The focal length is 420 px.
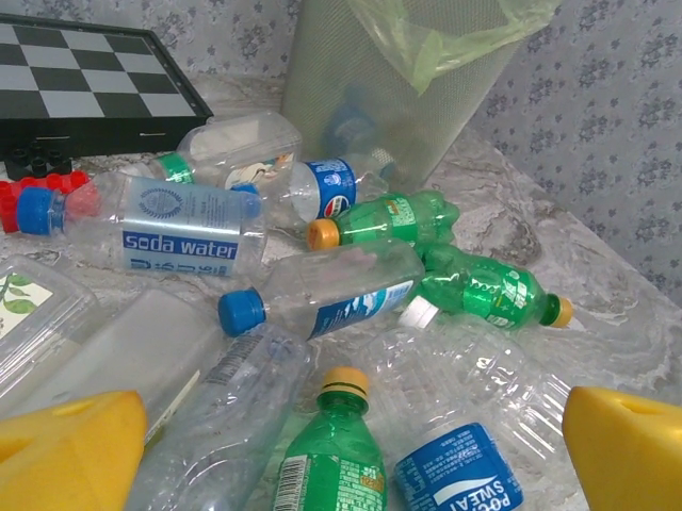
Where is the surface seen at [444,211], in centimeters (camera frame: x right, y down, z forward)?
(9.8, -4.4, 41.4)

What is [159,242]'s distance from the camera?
28.6cm

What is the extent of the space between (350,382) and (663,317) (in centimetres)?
48.9

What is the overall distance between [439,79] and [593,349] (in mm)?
318

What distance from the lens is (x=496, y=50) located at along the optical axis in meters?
0.374

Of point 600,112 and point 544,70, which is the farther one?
point 544,70

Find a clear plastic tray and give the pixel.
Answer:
(32, 309)

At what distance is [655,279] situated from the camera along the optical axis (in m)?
0.651

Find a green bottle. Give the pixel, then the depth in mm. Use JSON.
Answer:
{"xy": [336, 459], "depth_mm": 208}

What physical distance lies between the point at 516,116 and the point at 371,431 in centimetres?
70.3

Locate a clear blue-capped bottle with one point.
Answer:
(321, 299)

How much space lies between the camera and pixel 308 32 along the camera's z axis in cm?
40.2

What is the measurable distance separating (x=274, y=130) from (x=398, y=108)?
0.396ft

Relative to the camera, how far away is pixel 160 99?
40.3 cm

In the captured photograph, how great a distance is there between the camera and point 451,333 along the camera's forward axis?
32.3cm

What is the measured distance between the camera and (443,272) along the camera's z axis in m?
0.363

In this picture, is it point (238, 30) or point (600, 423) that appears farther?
point (238, 30)

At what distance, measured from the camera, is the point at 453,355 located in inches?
12.12

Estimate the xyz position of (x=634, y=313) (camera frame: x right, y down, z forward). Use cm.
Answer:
(35.8, 7.1, 51.4)

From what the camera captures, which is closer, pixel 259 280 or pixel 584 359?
pixel 259 280
